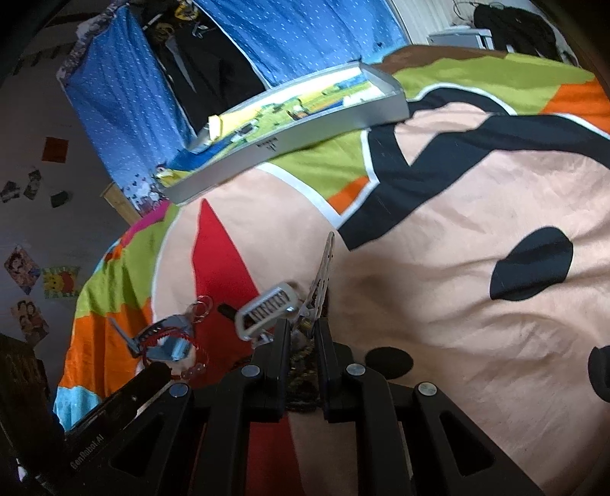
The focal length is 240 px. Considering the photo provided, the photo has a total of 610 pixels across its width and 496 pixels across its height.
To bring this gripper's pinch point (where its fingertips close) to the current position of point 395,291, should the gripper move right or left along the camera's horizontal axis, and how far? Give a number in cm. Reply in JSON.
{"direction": "right", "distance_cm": 7.2}

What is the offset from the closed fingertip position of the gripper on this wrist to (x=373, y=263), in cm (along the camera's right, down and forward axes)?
(6.0, -3.8, 6.5)

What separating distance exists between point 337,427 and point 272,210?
8.65 inches

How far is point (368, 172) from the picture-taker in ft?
0.694

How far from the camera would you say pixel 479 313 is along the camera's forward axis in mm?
128

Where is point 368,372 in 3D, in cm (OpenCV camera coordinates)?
(2.4, 3.8, 7.5)

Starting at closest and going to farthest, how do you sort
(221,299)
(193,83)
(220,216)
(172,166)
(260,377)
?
1. (260,377)
2. (221,299)
3. (220,216)
4. (172,166)
5. (193,83)

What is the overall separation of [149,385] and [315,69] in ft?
3.573

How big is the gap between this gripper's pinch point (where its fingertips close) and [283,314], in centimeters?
5.8

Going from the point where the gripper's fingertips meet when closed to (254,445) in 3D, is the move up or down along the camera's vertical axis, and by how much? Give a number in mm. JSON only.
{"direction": "down", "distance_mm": 87}

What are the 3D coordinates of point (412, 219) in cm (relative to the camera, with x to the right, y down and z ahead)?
(9.8, -4.1, 18.8)

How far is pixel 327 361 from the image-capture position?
0.082 m

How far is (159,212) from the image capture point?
53.0cm

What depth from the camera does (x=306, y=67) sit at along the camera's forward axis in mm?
711

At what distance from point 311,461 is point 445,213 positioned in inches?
8.43

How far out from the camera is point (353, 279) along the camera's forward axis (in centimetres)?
19.4

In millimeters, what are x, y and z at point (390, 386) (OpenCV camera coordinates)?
(33, 44, 72)

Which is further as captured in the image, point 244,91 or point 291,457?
point 244,91

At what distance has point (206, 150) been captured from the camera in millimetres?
387

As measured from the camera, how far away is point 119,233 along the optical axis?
5.092ft

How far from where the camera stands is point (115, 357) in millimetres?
242

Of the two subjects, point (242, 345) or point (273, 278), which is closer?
point (242, 345)

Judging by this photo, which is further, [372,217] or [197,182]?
[197,182]

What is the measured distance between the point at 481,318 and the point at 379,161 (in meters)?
0.173

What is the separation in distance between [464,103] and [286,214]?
11.44 inches

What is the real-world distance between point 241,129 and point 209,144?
0.073 meters

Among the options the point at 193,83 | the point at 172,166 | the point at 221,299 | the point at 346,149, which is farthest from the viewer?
the point at 193,83
